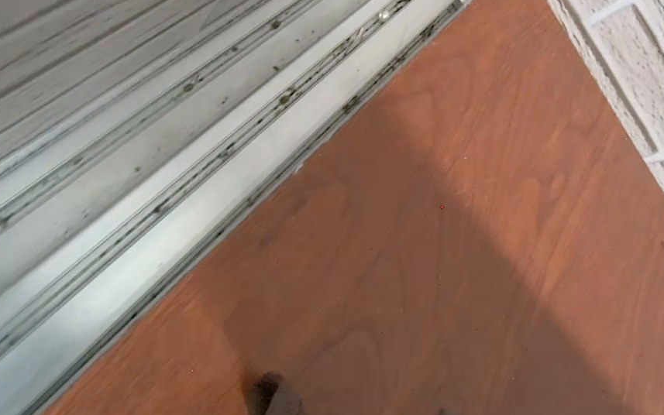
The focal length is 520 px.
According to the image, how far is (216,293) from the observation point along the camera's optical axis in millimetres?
262

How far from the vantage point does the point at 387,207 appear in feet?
1.024

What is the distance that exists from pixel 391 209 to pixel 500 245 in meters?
0.091

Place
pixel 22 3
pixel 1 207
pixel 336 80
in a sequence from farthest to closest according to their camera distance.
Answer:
pixel 336 80, pixel 1 207, pixel 22 3

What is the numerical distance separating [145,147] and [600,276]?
342 millimetres

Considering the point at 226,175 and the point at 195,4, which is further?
the point at 226,175

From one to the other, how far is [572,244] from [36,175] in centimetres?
34.8

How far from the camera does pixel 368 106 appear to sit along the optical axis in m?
0.317

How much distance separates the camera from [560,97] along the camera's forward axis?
41.3 cm

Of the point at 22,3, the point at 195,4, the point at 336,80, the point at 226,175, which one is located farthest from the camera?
the point at 336,80

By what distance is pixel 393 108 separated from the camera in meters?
0.325

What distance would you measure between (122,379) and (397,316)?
138mm

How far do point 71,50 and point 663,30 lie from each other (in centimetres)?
41.9

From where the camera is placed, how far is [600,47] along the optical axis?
424mm

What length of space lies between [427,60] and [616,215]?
225mm

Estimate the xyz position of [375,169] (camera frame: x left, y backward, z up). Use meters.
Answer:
(-0.028, -0.312, 0.022)

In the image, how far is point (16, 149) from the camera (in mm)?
254

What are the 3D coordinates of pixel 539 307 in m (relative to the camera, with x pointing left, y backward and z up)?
(-0.149, -0.361, -0.067)

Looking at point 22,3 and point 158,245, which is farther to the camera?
point 158,245

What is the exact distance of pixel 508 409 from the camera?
13.16 inches

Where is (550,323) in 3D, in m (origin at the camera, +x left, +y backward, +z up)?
(-0.158, -0.364, -0.078)

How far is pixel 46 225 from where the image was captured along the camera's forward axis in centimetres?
26.7
